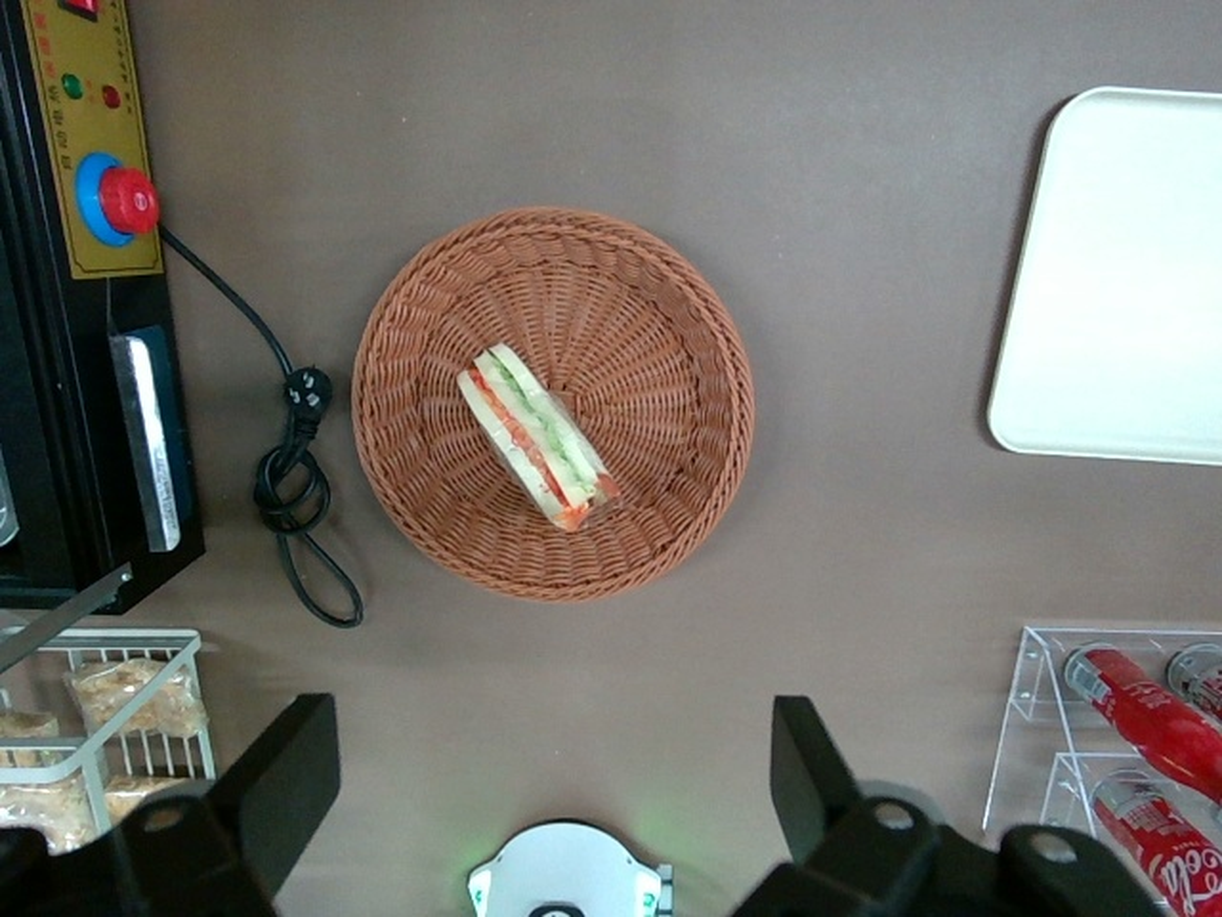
Query: If the tray at (1125,285) were pushed a little toward the right edge of the frame, would it get farther from the centre?
Result: yes
Query: When carrying the sandwich past obstacles, does the arm need less clearance than with the basket at (648,314)?
Result: yes
Query: If only a small saucer is free to put one down on, which would fit on it less easily, the basket at (648,314) or the sandwich?
Result: the basket
